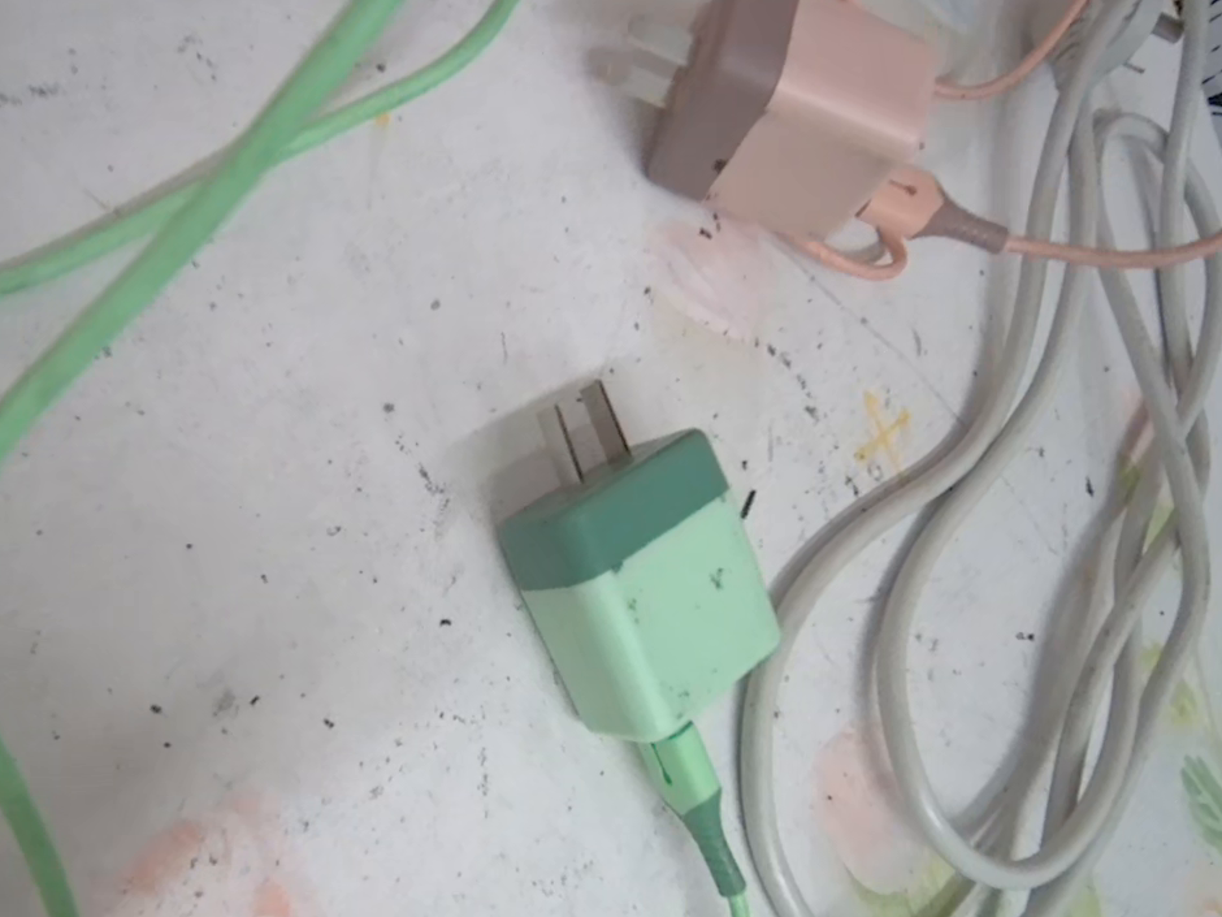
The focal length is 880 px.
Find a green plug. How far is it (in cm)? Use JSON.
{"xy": [628, 556], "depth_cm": 15.9}
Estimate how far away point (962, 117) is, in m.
0.270
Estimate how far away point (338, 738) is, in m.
0.158
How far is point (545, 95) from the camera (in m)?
0.194
